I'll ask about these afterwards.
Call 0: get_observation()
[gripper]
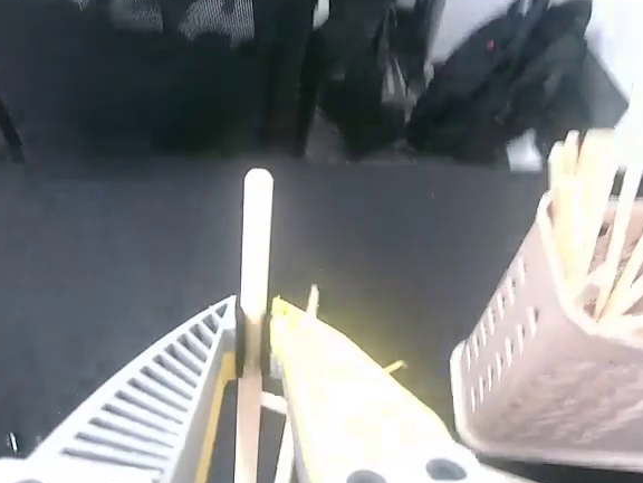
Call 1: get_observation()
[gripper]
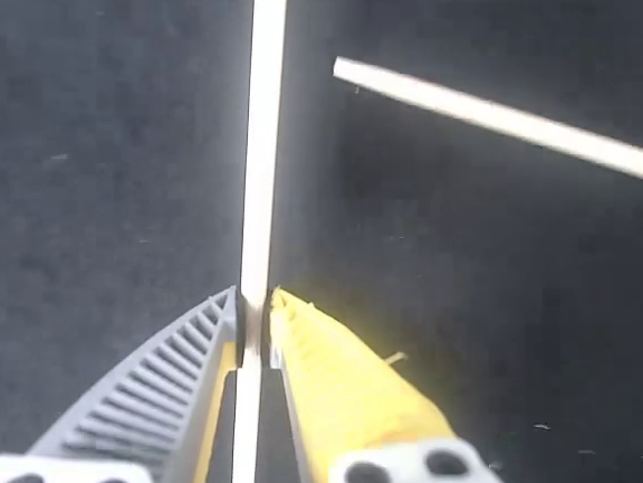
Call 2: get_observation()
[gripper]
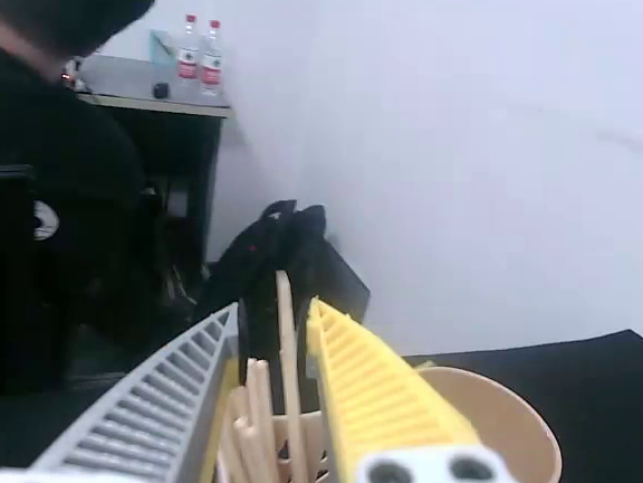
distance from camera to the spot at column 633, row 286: 25.8 in
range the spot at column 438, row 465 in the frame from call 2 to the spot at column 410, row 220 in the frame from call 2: 39.0 in
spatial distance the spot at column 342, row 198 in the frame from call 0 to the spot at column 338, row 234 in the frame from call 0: 1.7 in
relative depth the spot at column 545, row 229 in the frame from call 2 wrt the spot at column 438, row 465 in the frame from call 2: 27.1 in
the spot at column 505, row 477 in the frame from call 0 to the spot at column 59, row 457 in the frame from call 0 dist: 11.7 in
